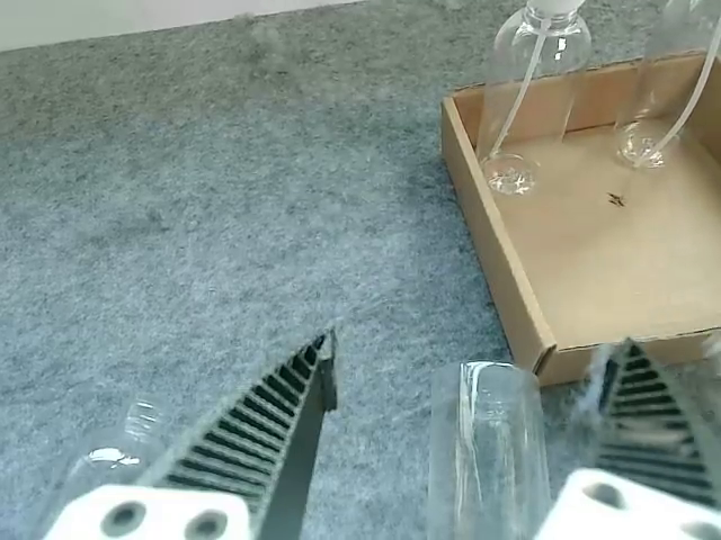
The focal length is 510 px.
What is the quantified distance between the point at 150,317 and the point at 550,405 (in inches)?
7.48

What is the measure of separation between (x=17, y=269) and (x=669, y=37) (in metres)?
0.349

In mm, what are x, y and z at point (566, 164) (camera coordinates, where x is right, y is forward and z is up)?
(116, 287, 59)

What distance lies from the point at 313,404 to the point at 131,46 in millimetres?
370

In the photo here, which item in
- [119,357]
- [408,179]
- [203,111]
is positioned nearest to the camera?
[119,357]

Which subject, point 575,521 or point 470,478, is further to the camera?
point 470,478

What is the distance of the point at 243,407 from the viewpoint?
0.326 ft

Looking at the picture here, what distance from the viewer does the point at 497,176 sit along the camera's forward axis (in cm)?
28.5

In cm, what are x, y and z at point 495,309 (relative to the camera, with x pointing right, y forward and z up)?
(6.4, 24.1, -1.9)

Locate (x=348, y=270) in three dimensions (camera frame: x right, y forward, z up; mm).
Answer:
(-5, 259, -1)

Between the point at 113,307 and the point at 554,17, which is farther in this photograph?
the point at 113,307

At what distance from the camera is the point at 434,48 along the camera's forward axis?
35.7 centimetres

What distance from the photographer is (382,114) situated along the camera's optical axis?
32.3 centimetres

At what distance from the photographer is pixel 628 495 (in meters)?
0.077

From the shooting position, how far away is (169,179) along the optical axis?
0.303 m

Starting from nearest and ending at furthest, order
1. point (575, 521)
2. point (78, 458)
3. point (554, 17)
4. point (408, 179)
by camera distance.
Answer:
point (575, 521)
point (554, 17)
point (78, 458)
point (408, 179)

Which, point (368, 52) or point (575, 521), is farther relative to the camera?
point (368, 52)

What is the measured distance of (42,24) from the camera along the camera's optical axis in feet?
1.245

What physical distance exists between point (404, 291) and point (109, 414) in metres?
0.145

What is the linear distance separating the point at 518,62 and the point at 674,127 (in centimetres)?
13.3

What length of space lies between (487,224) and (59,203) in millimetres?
244

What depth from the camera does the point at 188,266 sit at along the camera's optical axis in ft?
0.877

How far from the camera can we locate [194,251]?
27.2cm
